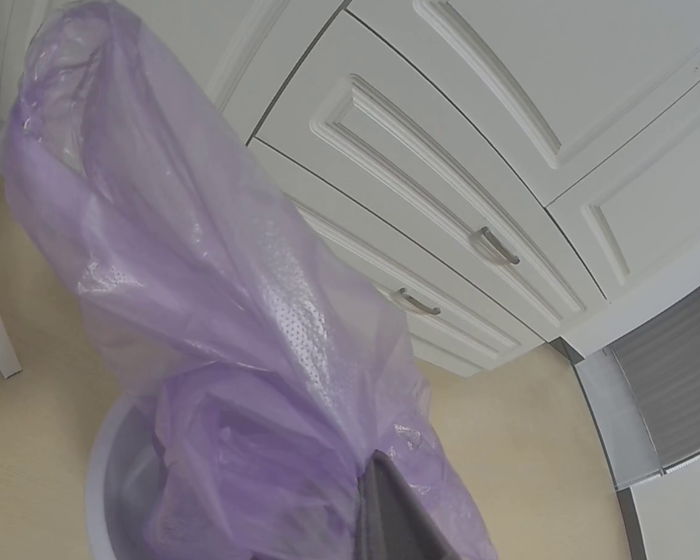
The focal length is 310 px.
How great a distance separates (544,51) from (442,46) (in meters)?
0.128

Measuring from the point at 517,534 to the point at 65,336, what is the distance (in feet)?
3.473

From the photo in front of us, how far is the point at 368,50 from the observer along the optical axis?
299 millimetres

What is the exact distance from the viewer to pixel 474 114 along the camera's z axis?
348 millimetres

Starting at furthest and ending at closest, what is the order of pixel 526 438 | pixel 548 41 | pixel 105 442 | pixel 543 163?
pixel 526 438
pixel 543 163
pixel 548 41
pixel 105 442

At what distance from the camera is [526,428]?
966mm

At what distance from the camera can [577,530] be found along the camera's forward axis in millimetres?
807

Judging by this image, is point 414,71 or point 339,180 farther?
point 339,180

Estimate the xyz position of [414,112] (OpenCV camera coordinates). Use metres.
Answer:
(0.077, -0.202, 0.349)

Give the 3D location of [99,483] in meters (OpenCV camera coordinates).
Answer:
(-0.133, 0.106, 0.119)

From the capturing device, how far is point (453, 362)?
0.796 metres

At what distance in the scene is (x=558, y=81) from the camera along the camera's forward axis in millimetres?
305

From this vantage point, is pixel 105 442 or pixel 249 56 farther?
pixel 249 56

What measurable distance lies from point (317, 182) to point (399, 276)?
227 mm

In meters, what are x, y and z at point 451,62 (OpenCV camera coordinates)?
(0.113, -0.247, 0.305)

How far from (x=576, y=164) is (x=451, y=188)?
19.9 cm

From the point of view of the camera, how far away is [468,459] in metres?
0.678

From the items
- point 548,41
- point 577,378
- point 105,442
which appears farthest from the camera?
point 577,378

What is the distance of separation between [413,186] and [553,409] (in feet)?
4.622

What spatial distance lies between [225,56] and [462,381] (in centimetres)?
91.6

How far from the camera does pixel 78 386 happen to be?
0.980ft

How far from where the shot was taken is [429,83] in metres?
0.323

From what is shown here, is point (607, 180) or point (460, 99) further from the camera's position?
point (607, 180)
